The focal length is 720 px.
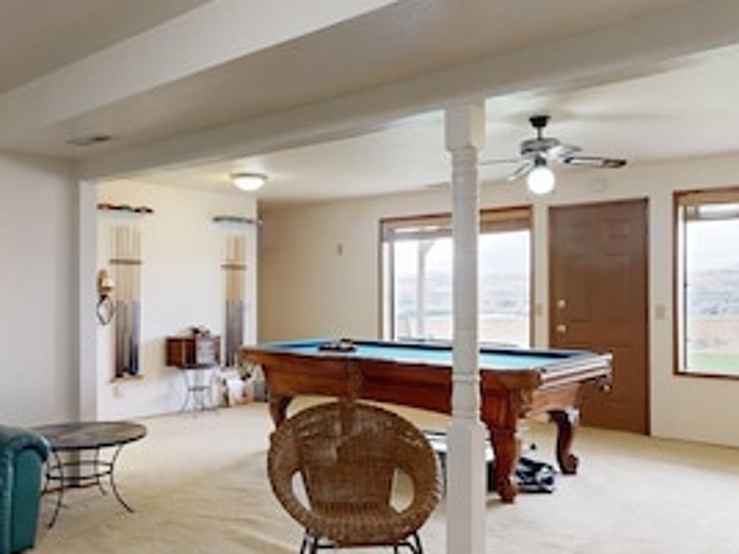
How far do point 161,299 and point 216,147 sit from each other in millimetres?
3820

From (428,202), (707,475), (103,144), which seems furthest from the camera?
(428,202)

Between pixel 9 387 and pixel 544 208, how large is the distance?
4.96m

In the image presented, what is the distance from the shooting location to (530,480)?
4722 mm

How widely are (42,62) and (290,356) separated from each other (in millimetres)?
2677

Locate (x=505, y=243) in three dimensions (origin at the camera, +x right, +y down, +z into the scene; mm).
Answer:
(1358, -333, 7543)

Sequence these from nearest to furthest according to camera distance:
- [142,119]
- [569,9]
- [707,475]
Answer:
[569,9] → [142,119] → [707,475]

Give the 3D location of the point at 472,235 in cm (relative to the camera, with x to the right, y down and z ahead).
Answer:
(39, -16, 288)

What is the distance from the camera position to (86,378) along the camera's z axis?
471 centimetres

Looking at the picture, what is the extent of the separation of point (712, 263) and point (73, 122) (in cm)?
522

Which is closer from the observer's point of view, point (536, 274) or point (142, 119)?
point (142, 119)

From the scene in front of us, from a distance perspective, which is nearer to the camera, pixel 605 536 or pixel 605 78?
pixel 605 78

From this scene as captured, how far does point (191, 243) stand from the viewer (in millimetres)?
7663

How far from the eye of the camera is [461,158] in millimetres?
2896

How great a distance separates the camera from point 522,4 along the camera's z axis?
7.34ft

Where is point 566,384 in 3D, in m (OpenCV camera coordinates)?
(1.20, 0.67, 4.59)

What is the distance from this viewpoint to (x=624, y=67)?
99.5 inches

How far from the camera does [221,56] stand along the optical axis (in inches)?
106

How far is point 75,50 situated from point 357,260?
539 centimetres

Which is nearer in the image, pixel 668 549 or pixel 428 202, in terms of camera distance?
pixel 668 549

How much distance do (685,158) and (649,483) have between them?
2856 mm

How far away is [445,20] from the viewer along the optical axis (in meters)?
2.34

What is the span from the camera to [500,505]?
4.32 metres
